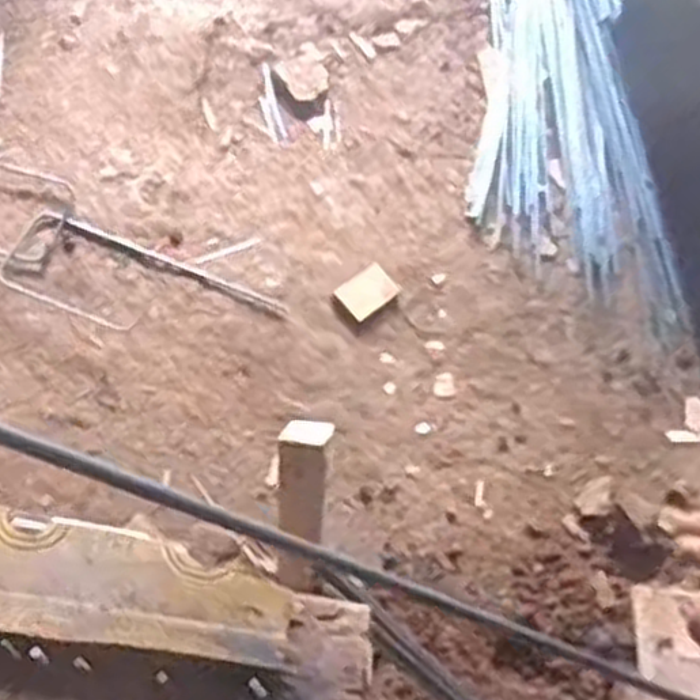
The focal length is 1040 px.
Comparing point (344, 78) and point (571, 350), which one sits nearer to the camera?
point (571, 350)

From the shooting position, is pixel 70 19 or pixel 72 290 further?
pixel 70 19

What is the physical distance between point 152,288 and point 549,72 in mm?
951

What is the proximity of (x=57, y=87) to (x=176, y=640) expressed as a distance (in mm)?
1466

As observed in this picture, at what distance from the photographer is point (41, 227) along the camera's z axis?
5.731 feet

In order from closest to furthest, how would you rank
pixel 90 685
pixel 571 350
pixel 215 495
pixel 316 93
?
pixel 90 685
pixel 215 495
pixel 571 350
pixel 316 93

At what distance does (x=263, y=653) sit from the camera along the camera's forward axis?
70.7cm

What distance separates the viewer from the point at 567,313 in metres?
1.819

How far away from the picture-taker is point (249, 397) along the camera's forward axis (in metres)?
1.693

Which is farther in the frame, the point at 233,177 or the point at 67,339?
the point at 233,177

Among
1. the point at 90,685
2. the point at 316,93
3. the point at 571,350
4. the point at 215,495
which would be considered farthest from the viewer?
the point at 316,93

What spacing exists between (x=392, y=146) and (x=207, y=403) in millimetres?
641

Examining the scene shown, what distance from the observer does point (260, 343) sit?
5.694 feet

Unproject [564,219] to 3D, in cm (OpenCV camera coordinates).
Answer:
(38.2, -23.3, 188.2)

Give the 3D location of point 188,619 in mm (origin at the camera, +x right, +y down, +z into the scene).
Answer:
(-112, 186, 710)

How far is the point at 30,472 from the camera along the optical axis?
1.592 meters

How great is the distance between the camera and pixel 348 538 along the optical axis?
1648 mm

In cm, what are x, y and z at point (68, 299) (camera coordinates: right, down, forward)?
(-46.4, -8.3, 168.3)

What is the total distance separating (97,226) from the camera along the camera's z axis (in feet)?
5.765

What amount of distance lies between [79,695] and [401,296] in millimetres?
1201

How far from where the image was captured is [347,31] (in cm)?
209.8

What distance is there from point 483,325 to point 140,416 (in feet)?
2.012

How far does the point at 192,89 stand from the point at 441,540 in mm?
949
